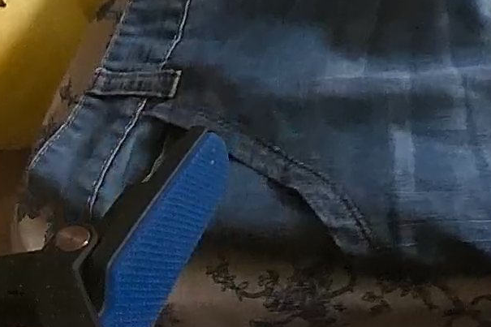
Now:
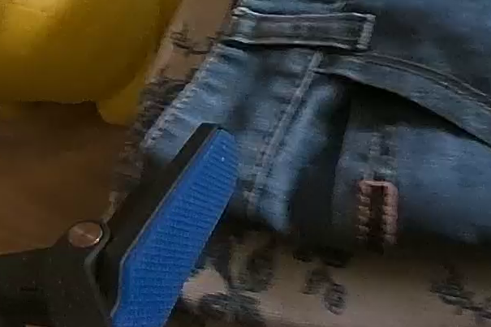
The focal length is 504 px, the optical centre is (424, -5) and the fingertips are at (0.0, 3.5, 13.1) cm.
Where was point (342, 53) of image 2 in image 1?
[159, 101]
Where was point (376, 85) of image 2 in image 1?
[174, 123]
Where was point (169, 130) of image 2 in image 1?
[44, 156]
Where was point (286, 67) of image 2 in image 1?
[123, 111]
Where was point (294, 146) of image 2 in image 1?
[121, 167]
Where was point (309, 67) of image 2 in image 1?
[137, 111]
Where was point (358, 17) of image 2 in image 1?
[171, 73]
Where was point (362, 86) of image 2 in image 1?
[167, 124]
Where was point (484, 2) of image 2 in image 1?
[261, 56]
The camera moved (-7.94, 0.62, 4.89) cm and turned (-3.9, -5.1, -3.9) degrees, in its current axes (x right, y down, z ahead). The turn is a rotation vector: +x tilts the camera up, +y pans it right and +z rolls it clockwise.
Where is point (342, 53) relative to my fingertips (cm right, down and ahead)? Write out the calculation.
Same point in image 1: (159, 101)
Lens distortion: too large to triangulate
Estimated depth ≈ 17.3 cm
Right of the camera = (x − centre x) × depth ÷ focal length = (342 − 424) × 17.3 ÷ 504 = -2.8 cm
Down from the camera = (y − centre y) × depth ÷ focal length = (53 − (-5)) × 17.3 ÷ 504 = 2.0 cm
From the fingertips = (right, down, depth) − fingertips = (-2.8, 2.0, 17.3) − (0.0, 3.5, 13.1) = (-2.8, -1.5, 4.2) cm
Between the fingers? no
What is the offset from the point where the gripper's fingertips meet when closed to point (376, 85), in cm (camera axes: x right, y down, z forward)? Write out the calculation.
Same point in image 1: (174, 123)
Lens distortion: too large to triangulate
Estimated depth ≈ 16.2 cm
Right of the camera = (x − centre x) × depth ÷ focal length = (376 − 424) × 16.2 ÷ 504 = -1.5 cm
Down from the camera = (y − centre y) × depth ÷ focal length = (85 − (-5)) × 16.2 ÷ 504 = 2.9 cm
From the fingertips = (right, down, depth) − fingertips = (-1.5, 2.9, 16.2) − (0.0, 3.5, 13.1) = (-1.5, -0.6, 3.1) cm
Between the fingers? no
